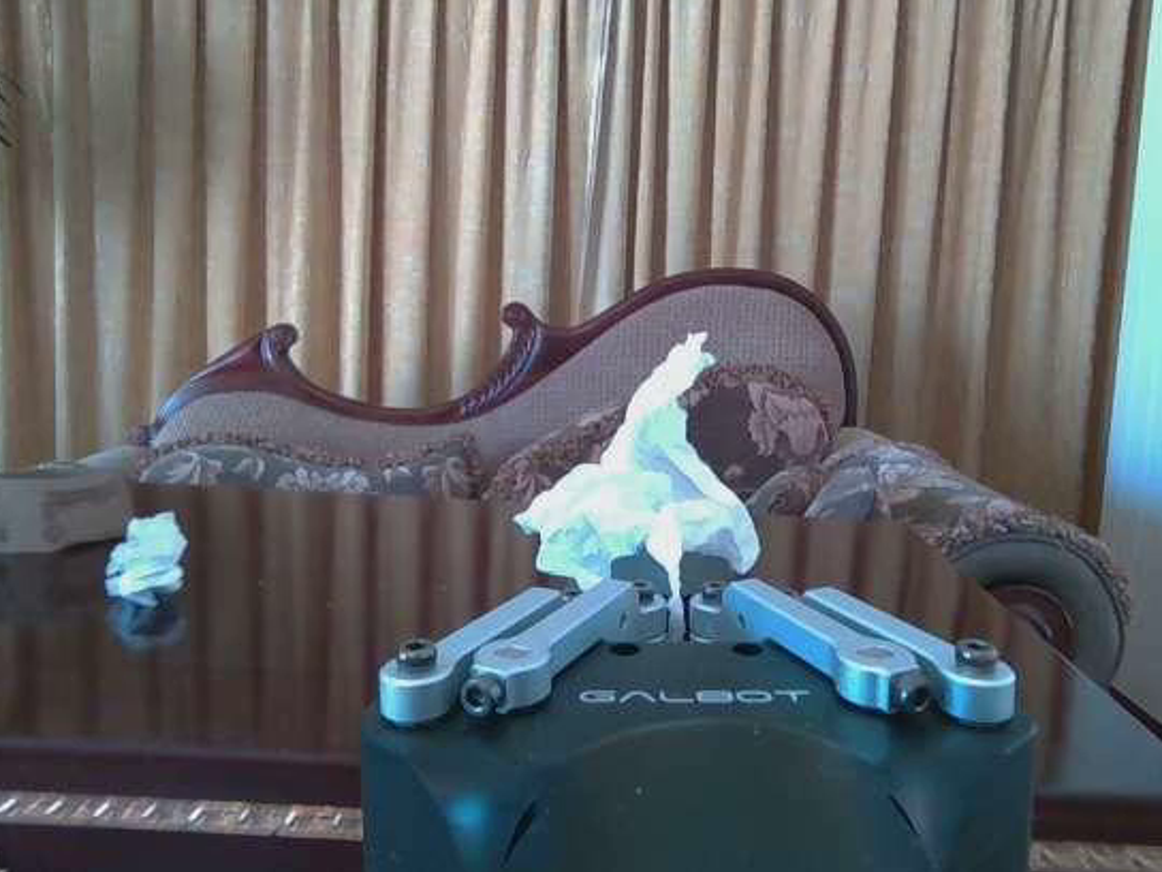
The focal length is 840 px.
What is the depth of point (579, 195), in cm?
244.1
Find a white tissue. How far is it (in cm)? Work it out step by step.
Pixel: (144, 565)
Edges: (112, 553), (177, 561)
Size in the image = sqrt((177 - 112)^2 + (561 - 553)^2) = 65 px
True size ≈ 4.1 cm
Distance = focal length * true size / size in the image = 840 * 4.1 / 65 = 53.0 cm
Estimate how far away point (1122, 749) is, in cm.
40.9
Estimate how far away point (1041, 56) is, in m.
2.45
